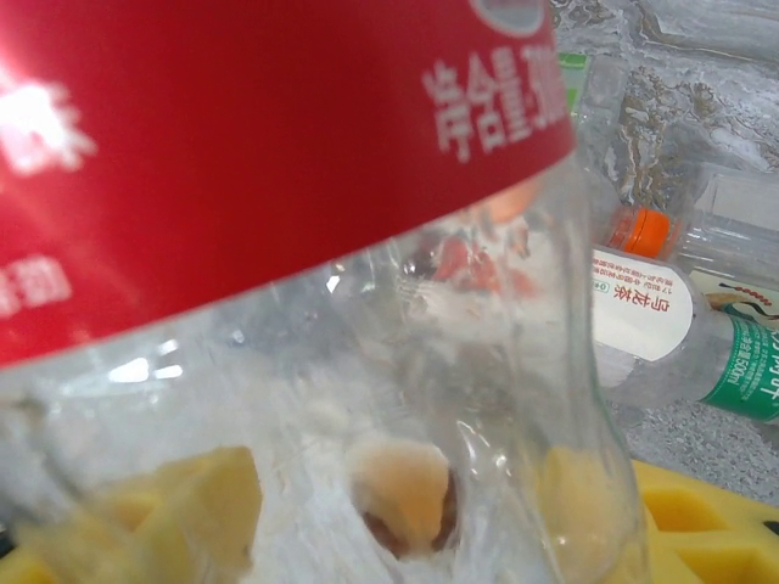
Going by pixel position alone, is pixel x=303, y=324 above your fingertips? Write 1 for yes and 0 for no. 1
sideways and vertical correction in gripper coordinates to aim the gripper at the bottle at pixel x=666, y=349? 4.2 inches to the right, then 1.1 inches down
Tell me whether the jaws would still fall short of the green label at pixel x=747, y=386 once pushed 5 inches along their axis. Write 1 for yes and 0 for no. 0
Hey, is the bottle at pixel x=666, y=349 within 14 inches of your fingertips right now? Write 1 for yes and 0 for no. 1
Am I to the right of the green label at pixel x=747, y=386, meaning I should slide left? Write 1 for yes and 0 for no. 0
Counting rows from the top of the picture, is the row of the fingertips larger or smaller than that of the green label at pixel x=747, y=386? larger
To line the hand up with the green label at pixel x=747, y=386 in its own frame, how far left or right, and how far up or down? 5.7 inches to the right, then 1.7 inches down
